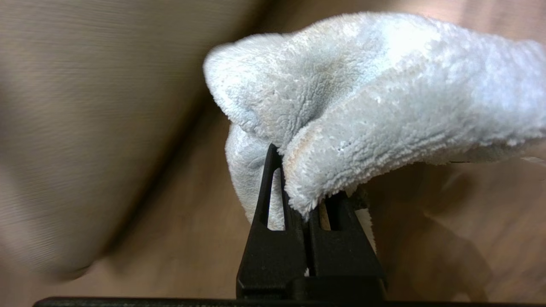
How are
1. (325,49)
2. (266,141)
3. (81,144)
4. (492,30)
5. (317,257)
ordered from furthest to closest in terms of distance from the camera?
(81,144) > (492,30) > (266,141) > (325,49) > (317,257)

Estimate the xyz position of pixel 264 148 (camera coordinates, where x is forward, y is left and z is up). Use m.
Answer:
(0.121, 0.005, 0.003)

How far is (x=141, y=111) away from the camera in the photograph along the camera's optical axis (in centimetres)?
20.1

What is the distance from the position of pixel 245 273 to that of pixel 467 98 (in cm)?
7.7

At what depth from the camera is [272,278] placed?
0.227 ft

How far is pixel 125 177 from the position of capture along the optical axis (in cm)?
24.6

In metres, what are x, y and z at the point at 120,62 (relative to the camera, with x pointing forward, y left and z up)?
(0.173, 0.099, 0.058)

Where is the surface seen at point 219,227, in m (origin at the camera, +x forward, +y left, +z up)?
(0.269, 0.054, -0.073)

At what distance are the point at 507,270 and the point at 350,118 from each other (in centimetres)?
14.8

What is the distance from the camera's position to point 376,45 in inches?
3.66

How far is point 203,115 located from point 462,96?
227mm

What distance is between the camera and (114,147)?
0.216 m

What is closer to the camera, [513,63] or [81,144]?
[513,63]

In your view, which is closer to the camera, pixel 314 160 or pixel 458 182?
pixel 314 160

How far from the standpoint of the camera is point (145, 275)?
0.349 metres

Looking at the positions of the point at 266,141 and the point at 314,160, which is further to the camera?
the point at 266,141

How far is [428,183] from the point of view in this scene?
17.1 centimetres

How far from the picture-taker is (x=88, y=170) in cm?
22.5

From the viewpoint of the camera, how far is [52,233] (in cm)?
27.9

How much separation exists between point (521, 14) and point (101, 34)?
9.20 inches

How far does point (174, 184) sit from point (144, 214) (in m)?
0.076

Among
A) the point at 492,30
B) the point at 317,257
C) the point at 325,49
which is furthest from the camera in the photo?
the point at 492,30
